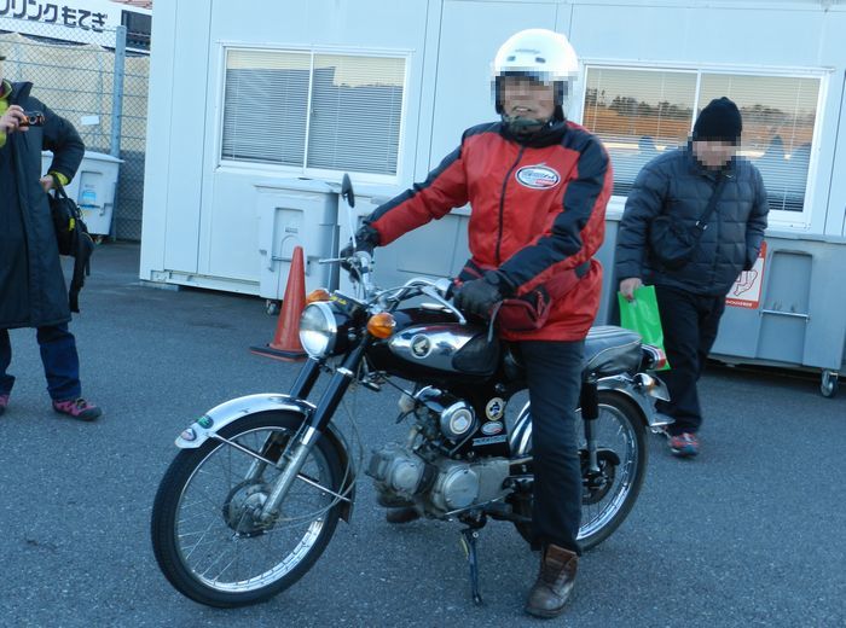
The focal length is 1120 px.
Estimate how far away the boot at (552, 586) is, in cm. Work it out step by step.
Opposite edges: (565, 548), (542, 618)
Actual span: about 22.2 cm
Span in pixels = sqrt((565 - 542)^2 + (618 - 548)^2) = 74 px
Distance from the camera = focal length * actual span / span in pixels = 1120 * 22.2 / 74 = 336.0 cm
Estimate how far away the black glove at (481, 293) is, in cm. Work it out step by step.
Opposite edges: (453, 296), (502, 296)
Actual span: about 13.6 cm
Span in pixels = 502 - 453 = 49 px
Distance from the camera = focal length * actual span / span in pixels = 1120 * 13.6 / 49 = 310.9 cm
